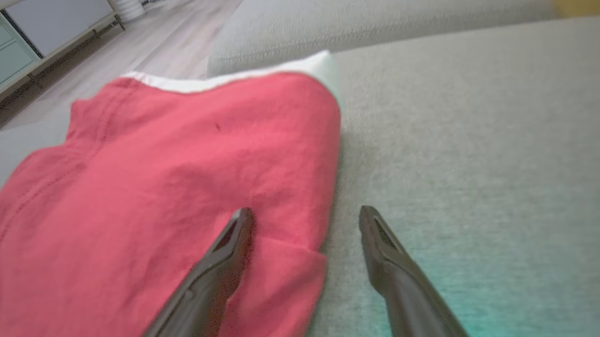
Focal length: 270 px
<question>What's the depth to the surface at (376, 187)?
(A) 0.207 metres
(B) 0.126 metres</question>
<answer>B</answer>
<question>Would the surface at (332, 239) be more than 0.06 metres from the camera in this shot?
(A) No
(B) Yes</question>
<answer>B</answer>
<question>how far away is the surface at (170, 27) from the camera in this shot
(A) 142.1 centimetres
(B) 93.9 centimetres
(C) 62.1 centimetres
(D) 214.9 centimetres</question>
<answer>D</answer>
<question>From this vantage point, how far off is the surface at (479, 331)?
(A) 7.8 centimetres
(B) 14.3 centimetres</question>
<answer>A</answer>
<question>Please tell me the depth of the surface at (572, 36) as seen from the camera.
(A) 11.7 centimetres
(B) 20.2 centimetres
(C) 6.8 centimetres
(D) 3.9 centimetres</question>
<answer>B</answer>
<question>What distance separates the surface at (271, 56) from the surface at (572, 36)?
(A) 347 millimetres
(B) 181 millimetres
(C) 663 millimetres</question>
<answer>A</answer>
